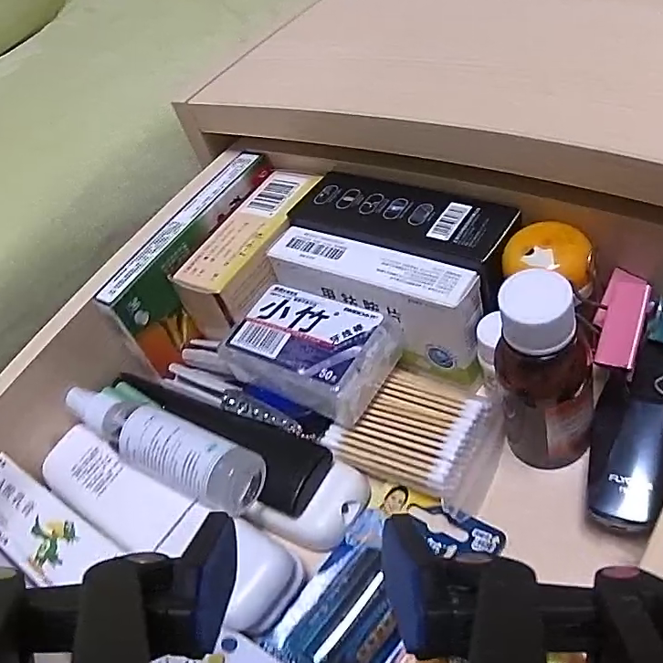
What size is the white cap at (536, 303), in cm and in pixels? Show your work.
Actual size ~ 3.4 cm
Edges: (535, 268), (539, 355)
Size in the image = sqrt((539 - 535)**2 + (355 - 268)**2) = 87 px
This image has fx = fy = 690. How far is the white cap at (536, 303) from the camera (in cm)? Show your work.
Distance = focal length * actual size / size in the image = 690 * 3.4 / 87 = 27.0 cm
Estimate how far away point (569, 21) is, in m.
0.351
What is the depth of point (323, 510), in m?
0.309
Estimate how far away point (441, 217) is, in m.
0.335
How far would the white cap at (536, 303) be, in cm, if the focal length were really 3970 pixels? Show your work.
Distance = focal length * actual size / size in the image = 3970 * 3.4 / 87 = 155.1 cm
